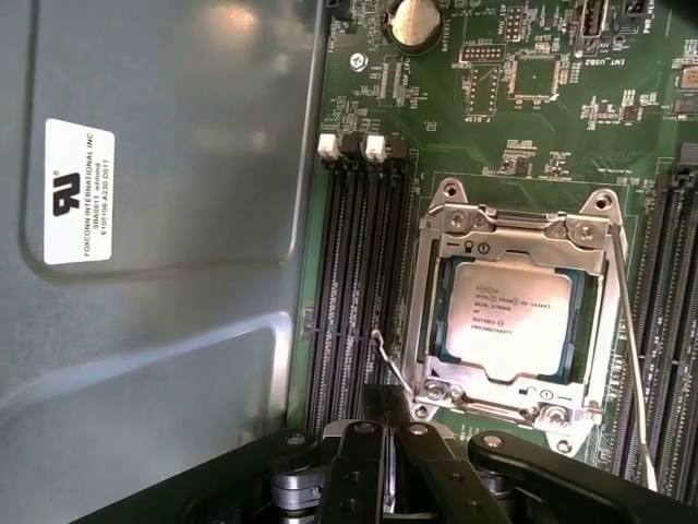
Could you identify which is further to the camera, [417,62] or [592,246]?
[417,62]

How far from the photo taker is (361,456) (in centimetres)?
9.7

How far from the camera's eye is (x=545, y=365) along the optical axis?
159 millimetres

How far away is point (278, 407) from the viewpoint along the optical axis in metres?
0.20

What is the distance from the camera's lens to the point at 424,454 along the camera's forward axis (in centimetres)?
10.0

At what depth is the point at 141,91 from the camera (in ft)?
0.35

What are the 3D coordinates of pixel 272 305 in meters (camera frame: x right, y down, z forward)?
(-0.033, 0.016, 0.184)

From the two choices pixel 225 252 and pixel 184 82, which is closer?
pixel 184 82

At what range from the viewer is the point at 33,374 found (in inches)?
3.57

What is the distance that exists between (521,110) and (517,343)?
8.9 centimetres

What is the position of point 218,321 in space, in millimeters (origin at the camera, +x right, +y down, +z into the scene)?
(-46, 19, 150)

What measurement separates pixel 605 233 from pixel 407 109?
0.297ft

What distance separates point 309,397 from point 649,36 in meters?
0.20

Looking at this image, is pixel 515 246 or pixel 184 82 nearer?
pixel 184 82

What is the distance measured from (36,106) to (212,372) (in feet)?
0.33

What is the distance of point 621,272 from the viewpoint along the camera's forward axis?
145 mm

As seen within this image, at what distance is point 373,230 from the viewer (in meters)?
0.18

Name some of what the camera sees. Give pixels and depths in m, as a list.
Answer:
- cpu (507, 323): 0.163 m
- green board (458, 131): 0.173 m
